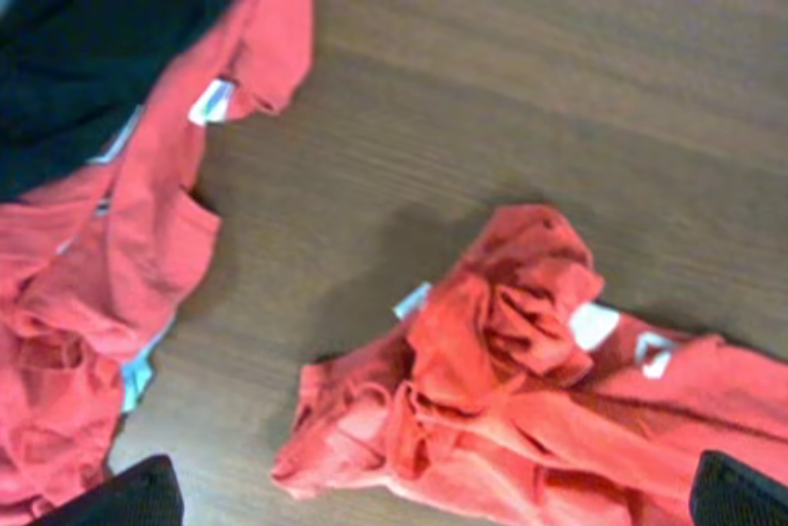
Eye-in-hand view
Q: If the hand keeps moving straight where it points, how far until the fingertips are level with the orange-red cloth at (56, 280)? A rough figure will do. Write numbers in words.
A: two hundred thirty-four millimetres
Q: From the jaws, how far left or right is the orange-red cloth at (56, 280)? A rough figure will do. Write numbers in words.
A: left: two hundred forty-five millimetres
